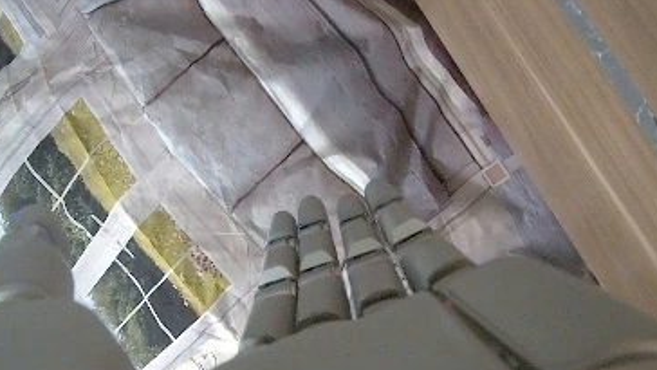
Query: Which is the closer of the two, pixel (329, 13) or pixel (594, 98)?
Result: Pixel (594, 98)
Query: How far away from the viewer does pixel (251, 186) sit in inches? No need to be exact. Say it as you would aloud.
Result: Twenty-three inches
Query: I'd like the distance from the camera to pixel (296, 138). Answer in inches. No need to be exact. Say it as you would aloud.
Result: Twenty-three inches
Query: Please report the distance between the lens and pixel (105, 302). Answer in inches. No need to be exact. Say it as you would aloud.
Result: Twenty-three inches
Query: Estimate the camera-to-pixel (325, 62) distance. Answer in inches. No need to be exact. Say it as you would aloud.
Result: Twenty-two inches
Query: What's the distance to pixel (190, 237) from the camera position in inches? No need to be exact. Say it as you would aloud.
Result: Twenty-two inches
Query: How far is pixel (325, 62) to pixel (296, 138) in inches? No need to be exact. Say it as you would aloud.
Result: Four inches
